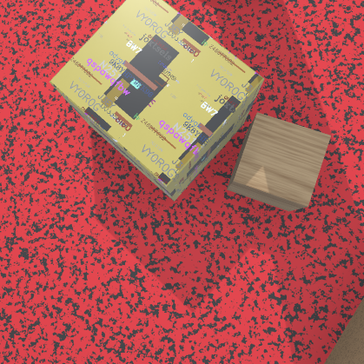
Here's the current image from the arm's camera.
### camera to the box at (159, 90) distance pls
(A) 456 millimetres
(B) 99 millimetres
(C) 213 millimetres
(C) 213 millimetres

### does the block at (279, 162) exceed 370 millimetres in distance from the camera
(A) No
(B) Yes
(A) No

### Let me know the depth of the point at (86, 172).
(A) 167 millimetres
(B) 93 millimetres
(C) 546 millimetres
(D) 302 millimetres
(D) 302 millimetres

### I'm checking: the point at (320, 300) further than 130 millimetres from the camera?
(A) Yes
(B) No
(A) Yes

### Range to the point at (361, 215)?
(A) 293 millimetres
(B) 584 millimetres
(A) 293 millimetres

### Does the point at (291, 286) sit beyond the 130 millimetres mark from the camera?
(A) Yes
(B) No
(A) Yes

